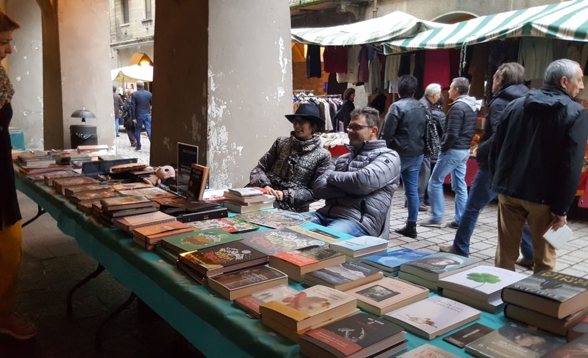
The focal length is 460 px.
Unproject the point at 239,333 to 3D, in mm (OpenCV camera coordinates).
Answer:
(-170, 485, 1436)

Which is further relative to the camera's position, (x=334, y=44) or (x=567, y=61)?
(x=334, y=44)

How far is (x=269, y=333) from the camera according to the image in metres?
1.38

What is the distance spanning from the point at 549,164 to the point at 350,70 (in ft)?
20.5

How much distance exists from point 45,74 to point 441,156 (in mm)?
5852

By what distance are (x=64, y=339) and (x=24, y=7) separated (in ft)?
27.5

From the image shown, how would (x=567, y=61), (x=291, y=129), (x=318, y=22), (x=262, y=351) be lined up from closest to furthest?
1. (x=262, y=351)
2. (x=567, y=61)
3. (x=291, y=129)
4. (x=318, y=22)

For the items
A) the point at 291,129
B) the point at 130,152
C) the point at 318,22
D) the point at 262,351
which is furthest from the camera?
the point at 318,22

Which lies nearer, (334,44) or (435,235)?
(435,235)

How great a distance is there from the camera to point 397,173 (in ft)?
10.8

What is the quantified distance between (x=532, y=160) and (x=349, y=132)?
50.0 inches

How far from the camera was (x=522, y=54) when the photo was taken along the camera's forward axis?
6469 millimetres

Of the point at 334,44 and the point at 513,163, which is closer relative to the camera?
the point at 513,163

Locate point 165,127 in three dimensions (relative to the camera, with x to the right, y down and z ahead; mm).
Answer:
(-1198, -484, 4279)

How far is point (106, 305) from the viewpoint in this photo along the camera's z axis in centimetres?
343

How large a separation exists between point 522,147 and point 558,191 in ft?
1.28

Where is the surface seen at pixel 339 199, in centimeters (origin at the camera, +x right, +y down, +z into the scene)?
(33, 15, 332)

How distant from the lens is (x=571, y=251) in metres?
4.80

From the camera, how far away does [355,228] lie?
3.15m

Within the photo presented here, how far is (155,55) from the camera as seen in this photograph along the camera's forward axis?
4.34m

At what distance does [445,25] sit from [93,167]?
5795 millimetres

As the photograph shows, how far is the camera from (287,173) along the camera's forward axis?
3684mm

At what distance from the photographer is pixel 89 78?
668cm
